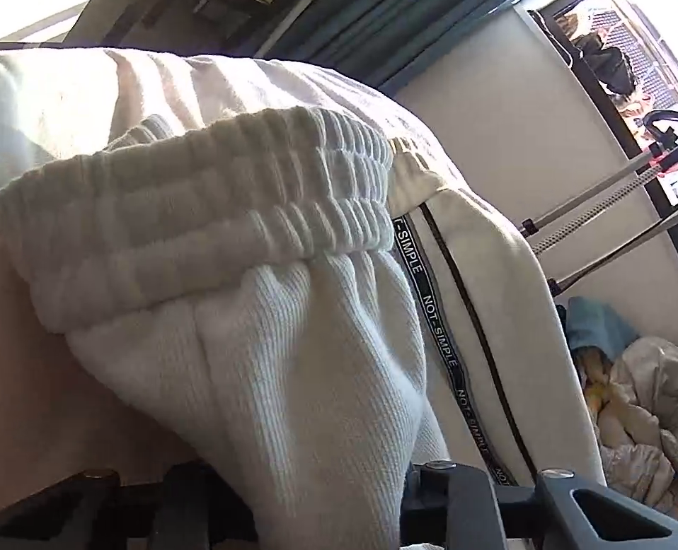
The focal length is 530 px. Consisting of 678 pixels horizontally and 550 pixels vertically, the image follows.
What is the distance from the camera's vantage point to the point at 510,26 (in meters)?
1.41

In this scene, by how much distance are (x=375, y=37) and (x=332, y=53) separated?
0.15 metres

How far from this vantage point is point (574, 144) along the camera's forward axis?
1408mm

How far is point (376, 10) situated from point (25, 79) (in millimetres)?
1517

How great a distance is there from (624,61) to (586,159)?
1.471ft

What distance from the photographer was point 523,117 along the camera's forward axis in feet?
4.78

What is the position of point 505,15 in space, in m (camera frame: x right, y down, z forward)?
(0.500, -0.787, 1.409)

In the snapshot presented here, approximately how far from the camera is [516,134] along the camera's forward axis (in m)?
1.48

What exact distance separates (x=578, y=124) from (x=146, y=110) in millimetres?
1456

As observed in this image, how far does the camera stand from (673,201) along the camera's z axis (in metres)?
1.41

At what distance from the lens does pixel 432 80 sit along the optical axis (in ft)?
5.10

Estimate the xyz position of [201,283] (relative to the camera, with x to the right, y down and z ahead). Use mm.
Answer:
(-26, 1, 98)

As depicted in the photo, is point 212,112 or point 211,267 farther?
point 212,112

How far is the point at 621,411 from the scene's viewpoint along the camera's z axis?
111.2 cm

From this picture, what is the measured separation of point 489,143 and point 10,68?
1504mm

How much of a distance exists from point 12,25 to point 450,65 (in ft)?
3.97

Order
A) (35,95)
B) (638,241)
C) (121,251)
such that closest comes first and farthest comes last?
1. (121,251)
2. (35,95)
3. (638,241)

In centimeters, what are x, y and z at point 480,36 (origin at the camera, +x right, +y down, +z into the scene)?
(42.7, -72.9, 145.8)

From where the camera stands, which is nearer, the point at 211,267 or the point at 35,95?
the point at 211,267

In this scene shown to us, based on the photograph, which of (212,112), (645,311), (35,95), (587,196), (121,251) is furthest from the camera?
(645,311)

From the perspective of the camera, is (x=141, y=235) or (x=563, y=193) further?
(x=563, y=193)

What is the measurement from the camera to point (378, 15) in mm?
1476

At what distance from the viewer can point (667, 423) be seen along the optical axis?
3.794ft
